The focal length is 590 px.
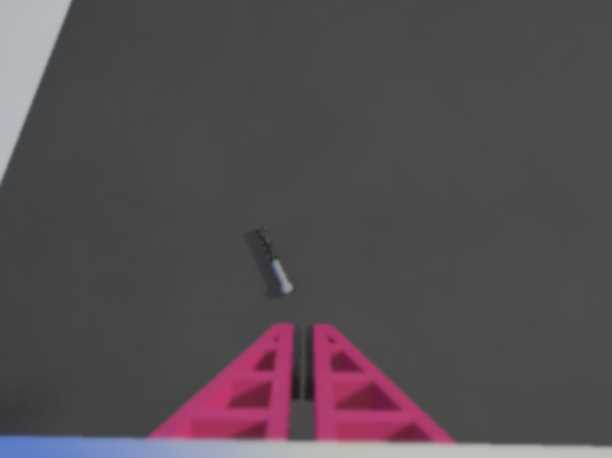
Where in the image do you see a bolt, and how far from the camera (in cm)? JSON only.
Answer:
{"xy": [275, 262], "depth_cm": 24.2}

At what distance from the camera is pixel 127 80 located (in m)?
0.279

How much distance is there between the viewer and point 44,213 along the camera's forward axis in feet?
0.915

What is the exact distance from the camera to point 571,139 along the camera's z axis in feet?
0.745

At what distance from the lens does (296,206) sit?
0.249 metres

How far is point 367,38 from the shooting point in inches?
10.00

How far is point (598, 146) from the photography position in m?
0.224

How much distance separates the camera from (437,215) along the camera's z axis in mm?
234

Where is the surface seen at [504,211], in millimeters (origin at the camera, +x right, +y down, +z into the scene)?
(75, -5, 228)

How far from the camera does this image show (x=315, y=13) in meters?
0.262
